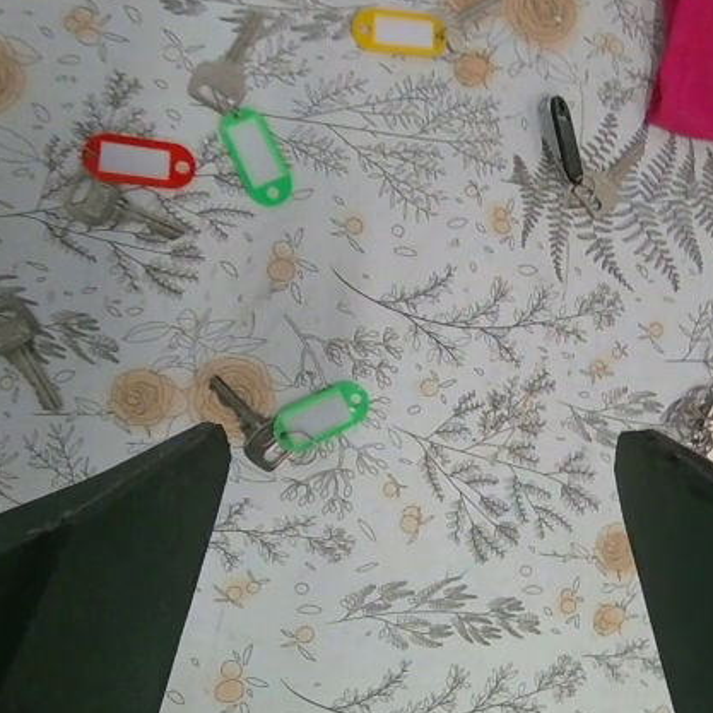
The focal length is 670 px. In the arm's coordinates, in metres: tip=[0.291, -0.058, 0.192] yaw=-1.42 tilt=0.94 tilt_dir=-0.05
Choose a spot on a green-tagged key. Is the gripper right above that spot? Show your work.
Green-tagged key: pixel (318, 418)
Spot straight below the gripper: (324, 409)
Offset right in the image ~ -0.003 m
Offset up in the image ~ -0.004 m
Image right, in the arm's axes = (cos(yaw), sin(yaw)) = (cos(-1.42), sin(-1.42)) = (0.150, -0.989)
Image up, in the arm's axes = (-sin(yaw), cos(yaw)) = (0.989, 0.150)
Move = offset right * image right + offset up * image up = -0.003 * (0.150, -0.989) + (-0.004) * (0.989, 0.150) = (-0.004, 0.002) m
Target = tip + move = (0.291, -0.058) + (-0.004, 0.002) = (0.287, -0.056) m
Length of the move = sqrt((-0.004)**2 + 0.002**2) = 0.004 m
Lined up (within 0.02 m)? 0.004 < 0.02, so yes
